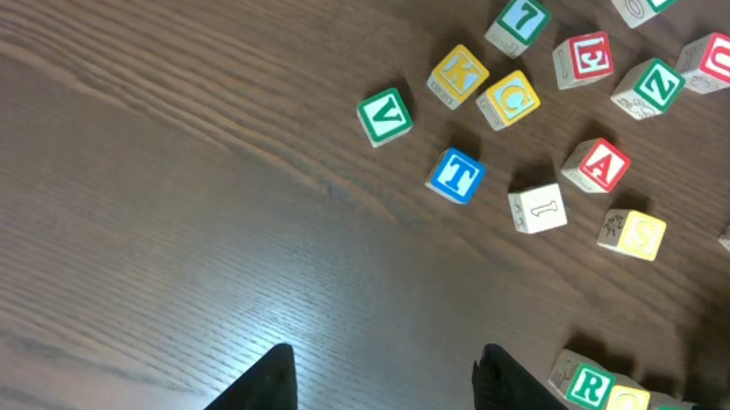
the point at column 510, row 44 further than 720mm from cam
Return JSON. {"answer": false}
Give the depth of the point at column 723, row 235 relative to the camera. [millimeters] Return JSON. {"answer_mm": 335}
What is the depth value of the point at column 577, row 173 in millimeters? Return JSON. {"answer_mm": 314}
Estimate the camera's range to the point at column 72, row 52. [millimeters] Return JSON. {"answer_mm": 335}
Compute the depth of the point at column 102, row 265 in camera coordinates. [millimeters] Return JSON. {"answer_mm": 339}
